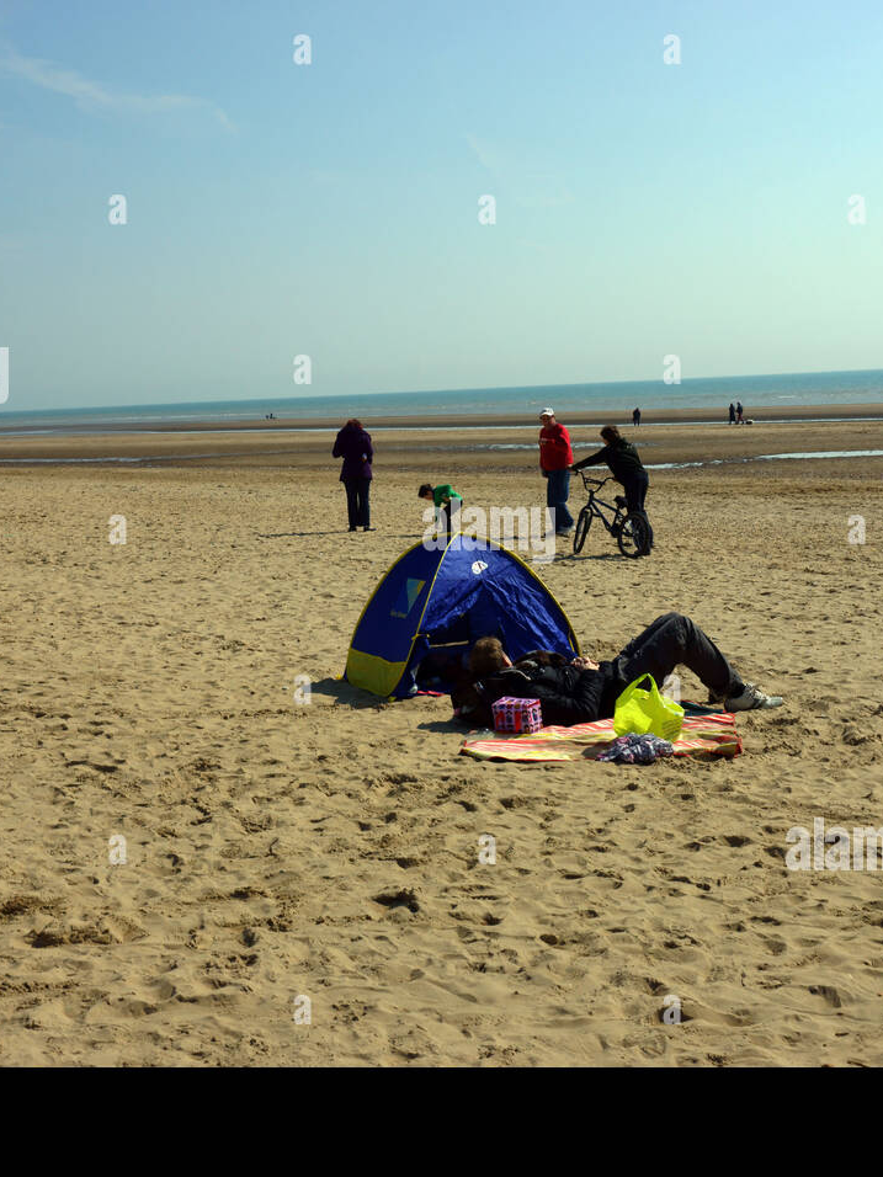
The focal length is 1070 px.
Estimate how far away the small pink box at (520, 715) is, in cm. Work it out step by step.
Edge pixels: (492, 715), (542, 715)
Real size ≈ 34.4 cm
Apparent size = 542 - 492 = 50 px
Distance = focal length · real size / apparent size = 1070 · 34.4 / 50 = 736.2 cm
